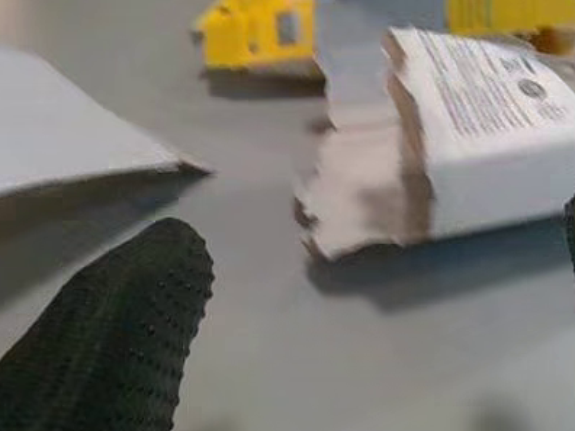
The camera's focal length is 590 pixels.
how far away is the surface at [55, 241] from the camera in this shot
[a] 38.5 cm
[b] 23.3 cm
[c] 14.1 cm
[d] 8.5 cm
[b]
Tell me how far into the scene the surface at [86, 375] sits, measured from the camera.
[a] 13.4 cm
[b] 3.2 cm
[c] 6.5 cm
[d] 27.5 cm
[c]
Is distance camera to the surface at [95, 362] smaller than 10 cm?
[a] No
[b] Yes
[b]
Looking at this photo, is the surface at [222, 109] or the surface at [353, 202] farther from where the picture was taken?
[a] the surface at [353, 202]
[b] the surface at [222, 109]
[b]
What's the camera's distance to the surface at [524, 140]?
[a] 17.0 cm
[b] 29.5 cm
[a]
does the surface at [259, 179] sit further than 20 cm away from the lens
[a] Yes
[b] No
[a]
